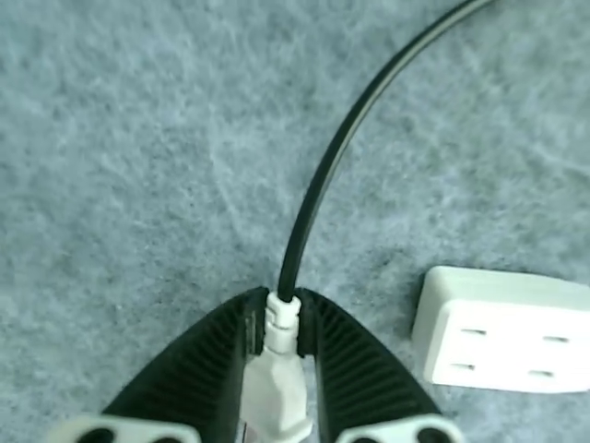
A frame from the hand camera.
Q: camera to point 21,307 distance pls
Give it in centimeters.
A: 13.0 centimetres
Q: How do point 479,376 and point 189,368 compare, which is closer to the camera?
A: point 189,368
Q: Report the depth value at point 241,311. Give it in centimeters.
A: 10.9 centimetres
